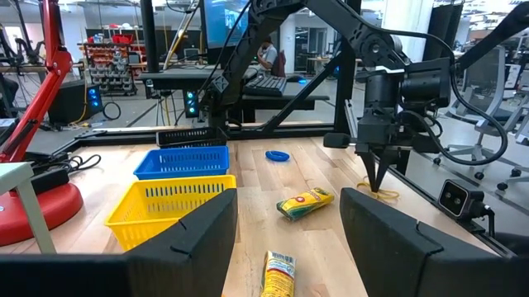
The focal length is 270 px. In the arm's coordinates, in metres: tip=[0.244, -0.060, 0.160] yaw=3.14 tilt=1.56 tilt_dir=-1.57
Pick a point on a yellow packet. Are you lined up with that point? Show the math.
Yellow packet: pixel (279, 263)
Spot straight below the gripper: below the image
Offset right in the image: about 0.003 m
Offset up in the image: about 0.131 m
Image right, in the arm's axes = (cos(yaw), sin(yaw)) = (cos(3.14), sin(3.14)) = (-1.000, 0.002)
Image up, in the arm's axes = (-sin(yaw), cos(yaw)) = (-0.002, -1.000)
Move = offset right * image right + offset up * image up = 0.003 * (-1.000, 0.002) + 0.131 * (-0.002, -1.000) = (-0.003, -0.131) m
New position = tip + move = (0.244, -0.060) + (-0.003, -0.131) = (0.241, -0.191) m
Distance to move = sqrt((-0.003)^2 + (-0.131)^2) = 0.131 m
Lined up (within 0.02 m)? 0.131 >= 0.02, so no
